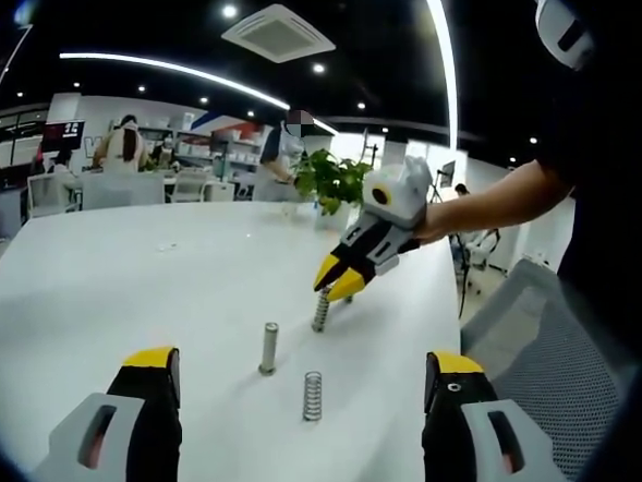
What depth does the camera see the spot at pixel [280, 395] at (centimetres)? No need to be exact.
17 cm.
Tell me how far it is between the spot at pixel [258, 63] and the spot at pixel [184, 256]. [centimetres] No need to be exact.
408 cm.
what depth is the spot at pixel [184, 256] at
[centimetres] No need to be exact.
41 cm.
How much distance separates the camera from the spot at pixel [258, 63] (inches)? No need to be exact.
118 in.
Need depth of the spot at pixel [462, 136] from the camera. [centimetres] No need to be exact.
369 cm.
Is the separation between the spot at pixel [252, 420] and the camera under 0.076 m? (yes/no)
No.
